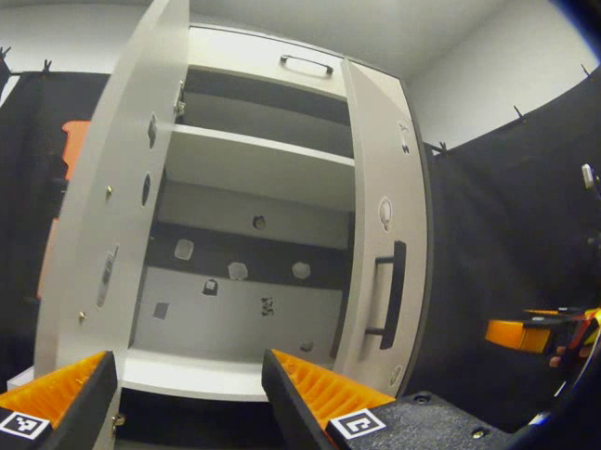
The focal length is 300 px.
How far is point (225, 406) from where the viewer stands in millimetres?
609

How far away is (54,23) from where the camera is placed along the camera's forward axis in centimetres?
118.6

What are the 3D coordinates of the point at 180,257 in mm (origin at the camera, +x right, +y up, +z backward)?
(-264, -85, -620)

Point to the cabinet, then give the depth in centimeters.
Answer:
(250, 171), 58.0 centimeters

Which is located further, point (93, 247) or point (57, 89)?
point (57, 89)

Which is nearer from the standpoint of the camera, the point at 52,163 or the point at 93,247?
the point at 93,247

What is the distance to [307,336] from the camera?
0.713m

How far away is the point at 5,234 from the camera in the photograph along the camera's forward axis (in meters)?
0.574

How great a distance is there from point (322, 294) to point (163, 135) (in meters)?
0.573

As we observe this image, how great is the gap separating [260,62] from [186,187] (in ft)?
1.210

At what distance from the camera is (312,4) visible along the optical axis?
1.726 meters

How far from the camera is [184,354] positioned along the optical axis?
0.562 m

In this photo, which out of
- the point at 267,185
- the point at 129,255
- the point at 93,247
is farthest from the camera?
the point at 267,185

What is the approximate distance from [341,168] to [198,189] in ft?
1.120

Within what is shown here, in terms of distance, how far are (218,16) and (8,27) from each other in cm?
190.6

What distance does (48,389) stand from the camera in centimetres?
6.8

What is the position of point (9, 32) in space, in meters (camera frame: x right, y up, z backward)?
(-2.136, 1.885, -1.010)

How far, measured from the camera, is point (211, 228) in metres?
0.659
